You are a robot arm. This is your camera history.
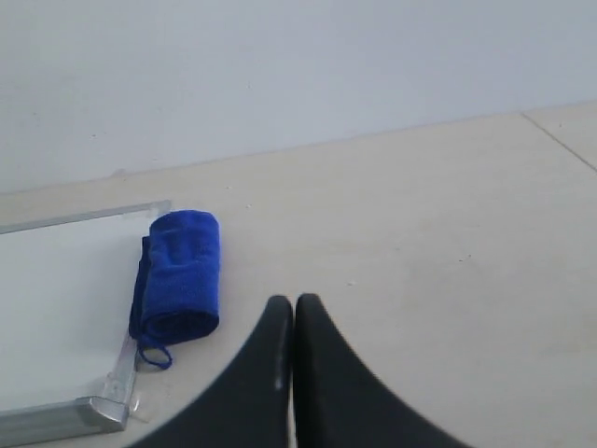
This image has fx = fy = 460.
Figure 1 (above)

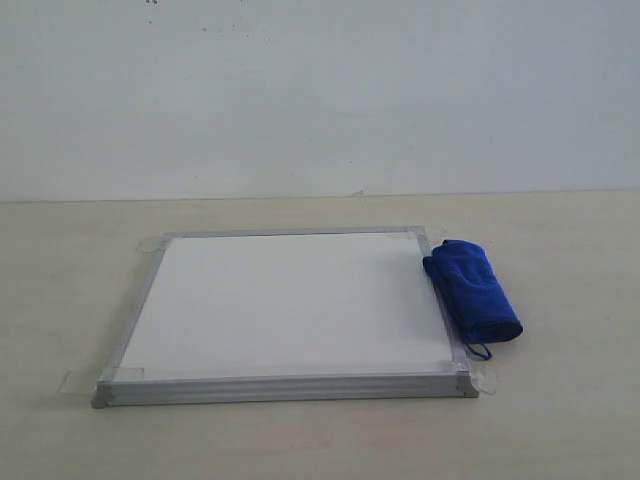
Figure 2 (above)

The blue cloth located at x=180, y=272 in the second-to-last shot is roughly 3.1 in across.
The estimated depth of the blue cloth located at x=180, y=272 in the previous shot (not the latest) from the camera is 16.3 in.
